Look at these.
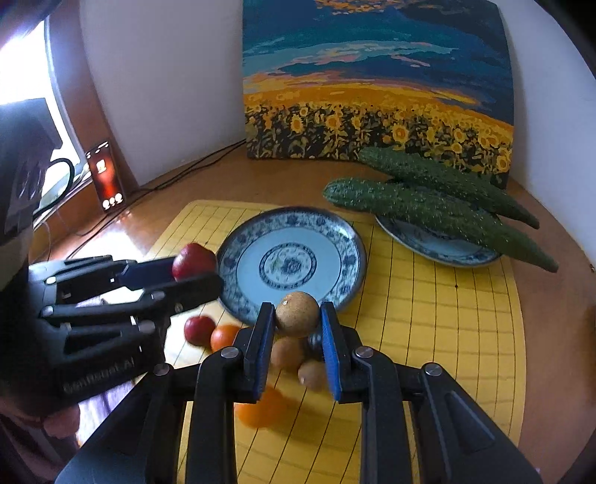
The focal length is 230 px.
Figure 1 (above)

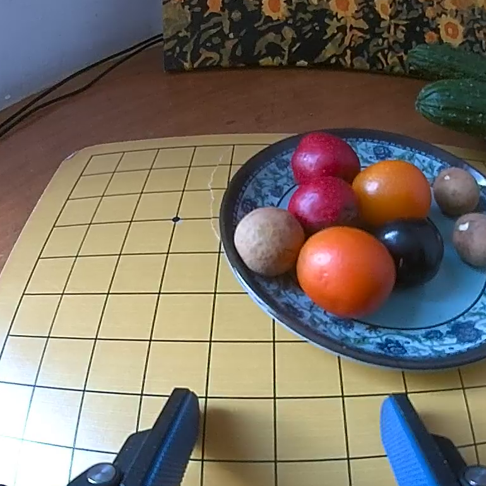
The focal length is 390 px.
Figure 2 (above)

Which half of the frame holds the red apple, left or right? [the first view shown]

left

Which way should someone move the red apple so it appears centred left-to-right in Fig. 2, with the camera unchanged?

left

